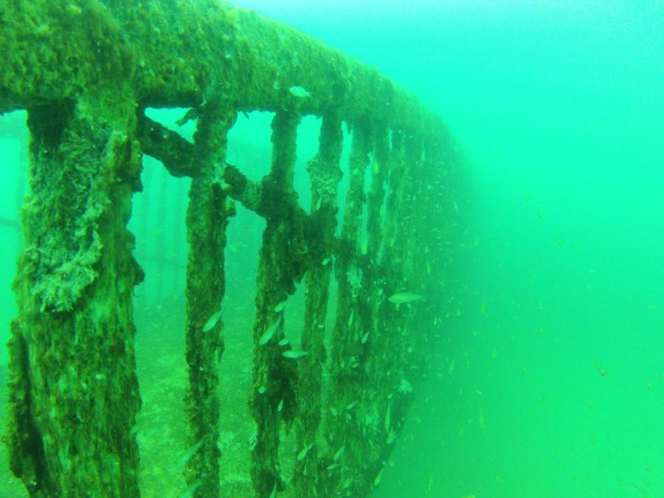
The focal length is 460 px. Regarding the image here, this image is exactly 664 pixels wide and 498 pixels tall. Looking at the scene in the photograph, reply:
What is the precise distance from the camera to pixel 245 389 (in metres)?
7.49

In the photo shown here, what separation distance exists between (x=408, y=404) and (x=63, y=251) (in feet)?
23.7

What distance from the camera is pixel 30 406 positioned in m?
1.86

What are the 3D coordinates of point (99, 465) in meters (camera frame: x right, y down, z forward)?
(-0.96, 0.90, 1.89)

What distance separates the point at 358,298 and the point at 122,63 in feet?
11.6

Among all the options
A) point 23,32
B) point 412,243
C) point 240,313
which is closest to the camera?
point 23,32

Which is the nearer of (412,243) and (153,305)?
(412,243)

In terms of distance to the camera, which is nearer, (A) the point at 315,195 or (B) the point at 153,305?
(A) the point at 315,195

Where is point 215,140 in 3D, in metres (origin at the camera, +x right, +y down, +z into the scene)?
(-0.67, -0.63, 2.64)

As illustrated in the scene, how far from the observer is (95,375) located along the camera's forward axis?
6.11 feet

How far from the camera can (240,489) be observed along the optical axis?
16.0 ft

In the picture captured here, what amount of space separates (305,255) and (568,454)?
1749 cm

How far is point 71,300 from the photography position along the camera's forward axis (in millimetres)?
1772

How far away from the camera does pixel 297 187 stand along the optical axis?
65.6 ft

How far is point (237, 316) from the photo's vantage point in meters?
12.0

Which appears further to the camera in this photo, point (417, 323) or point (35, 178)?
point (417, 323)

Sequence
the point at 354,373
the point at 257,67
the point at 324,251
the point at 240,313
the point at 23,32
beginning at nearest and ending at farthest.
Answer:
the point at 23,32 → the point at 257,67 → the point at 324,251 → the point at 354,373 → the point at 240,313

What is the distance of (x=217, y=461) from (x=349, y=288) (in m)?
2.36

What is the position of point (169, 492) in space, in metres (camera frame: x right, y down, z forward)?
(-1.82, 2.73, 5.11)

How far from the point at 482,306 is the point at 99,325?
31.0 ft

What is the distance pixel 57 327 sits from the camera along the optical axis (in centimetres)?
178

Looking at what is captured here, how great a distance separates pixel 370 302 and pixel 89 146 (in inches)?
151

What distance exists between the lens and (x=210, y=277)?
2.59m
